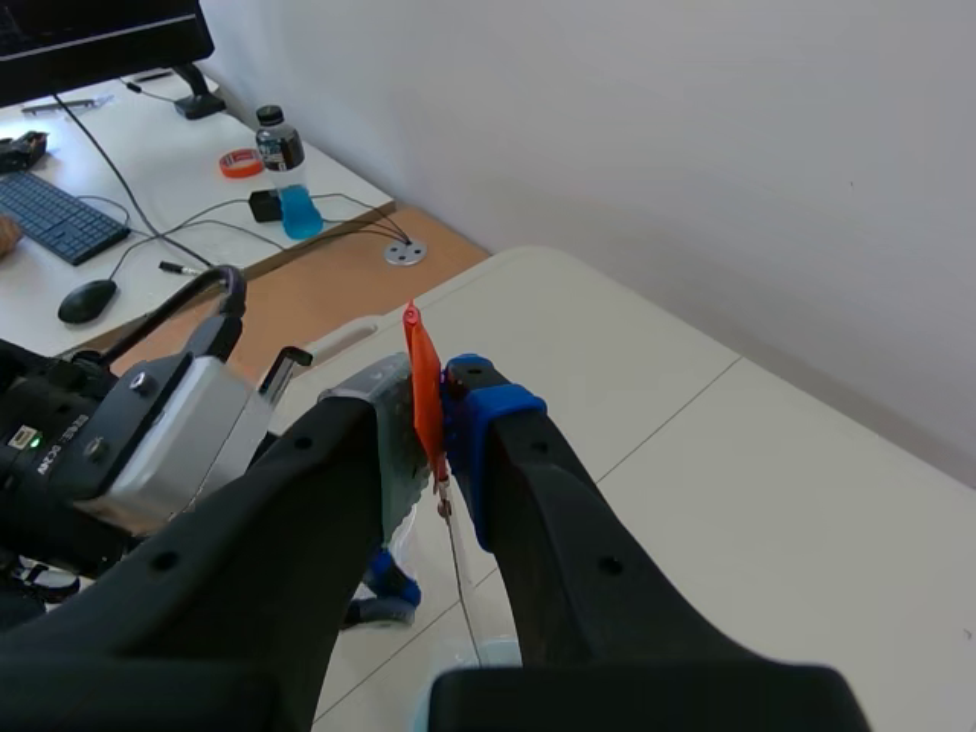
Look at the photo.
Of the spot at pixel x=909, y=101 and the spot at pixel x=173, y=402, the spot at pixel x=173, y=402 is higher.
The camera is 16 in above the table.
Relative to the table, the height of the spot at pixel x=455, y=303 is 0 in.
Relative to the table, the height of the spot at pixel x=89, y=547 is 9 in.
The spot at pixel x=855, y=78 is 8 in above the table.
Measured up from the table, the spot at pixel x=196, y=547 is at 13 in.
